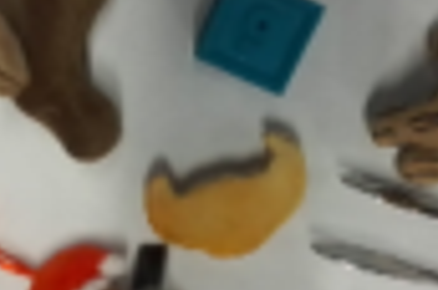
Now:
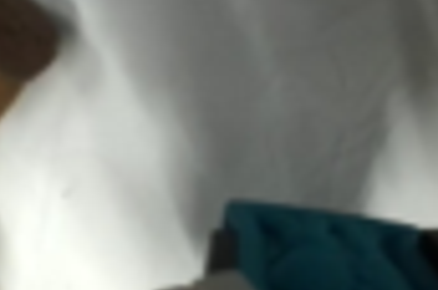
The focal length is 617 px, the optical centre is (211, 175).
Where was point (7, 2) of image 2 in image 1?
out of view
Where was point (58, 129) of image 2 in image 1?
out of view
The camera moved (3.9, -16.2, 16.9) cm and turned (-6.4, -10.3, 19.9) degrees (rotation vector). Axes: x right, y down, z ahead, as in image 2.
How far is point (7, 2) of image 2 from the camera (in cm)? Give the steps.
Same point in image 1: out of view, so can't triangulate
Estimated depth ≈ 15.5 cm
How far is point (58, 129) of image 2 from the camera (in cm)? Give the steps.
Same point in image 1: out of view, so can't triangulate
Estimated depth ≈ 20.1 cm
